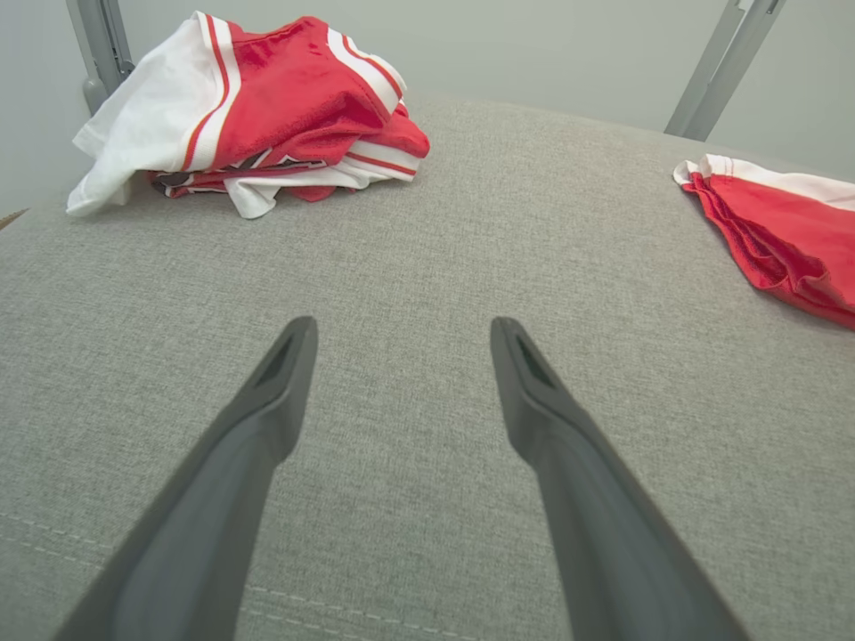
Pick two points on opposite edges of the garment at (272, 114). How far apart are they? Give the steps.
Actual size ≈ 19.3 cm
Opposite edges: (97, 112), (407, 117)
Apparent size = sqrt((407 - 97)^2 + (117 - 112)^2) = 310 px
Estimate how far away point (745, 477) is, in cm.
17.2
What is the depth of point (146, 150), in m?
0.227
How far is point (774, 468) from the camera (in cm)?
17.5
